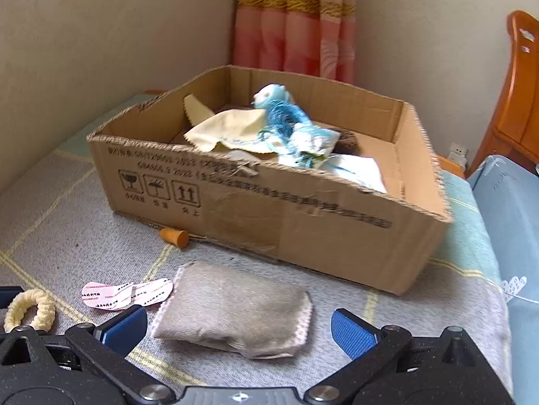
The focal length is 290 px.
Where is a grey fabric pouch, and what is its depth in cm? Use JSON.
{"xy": [223, 307], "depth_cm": 15.9}
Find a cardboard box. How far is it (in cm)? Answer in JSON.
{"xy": [312, 219], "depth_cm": 16.3}
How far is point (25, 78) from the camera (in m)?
0.242
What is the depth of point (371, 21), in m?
0.735
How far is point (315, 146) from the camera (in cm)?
23.3
